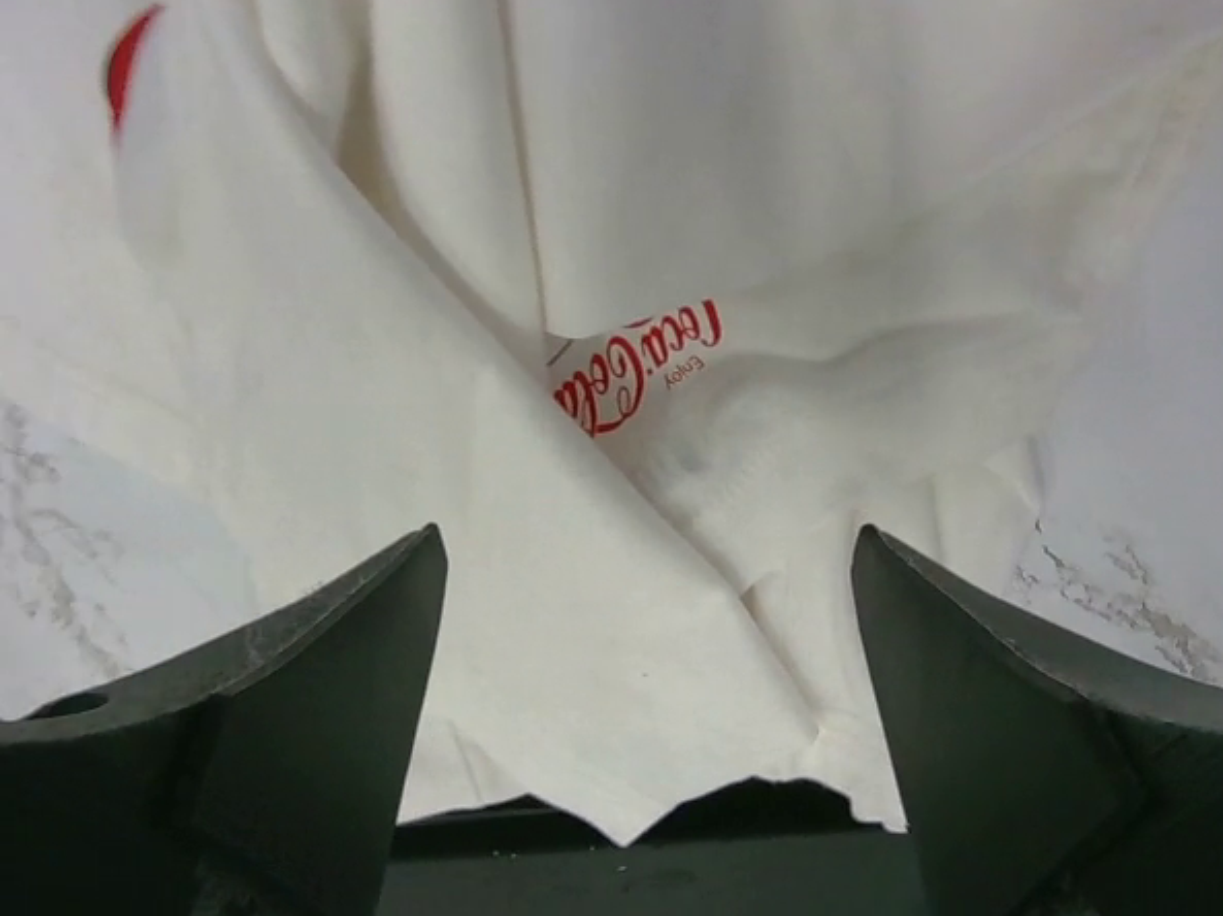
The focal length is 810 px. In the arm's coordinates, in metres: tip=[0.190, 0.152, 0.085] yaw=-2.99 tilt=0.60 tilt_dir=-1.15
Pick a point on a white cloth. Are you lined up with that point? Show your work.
White cloth: at (922, 81)
Where the gripper would land if lowered vertically: (696, 438)
Gap right in the picture ≈ 0.052 m
Gap up in the picture ≈ 0.088 m
Picture right, in the arm's axes = (cos(yaw), sin(yaw)) = (cos(-2.99), sin(-2.99)) = (-0.989, -0.151)
Picture up, in the arm's axes = (-sin(yaw), cos(yaw)) = (0.151, -0.989)
Move = gap right × picture right + gap up × picture up = 0.052 × (-0.989, -0.151) + 0.088 × (0.151, -0.989) = (-0.038, -0.095) m
New position = tip + move = (0.190, 0.152) + (-0.038, -0.095) = (0.152, 0.057) m
Length of the move = √((-0.038)² + (-0.095)²) = 0.102 m
Lined up (within 0.02 m)? 0.102 ≥ 0.02, so no
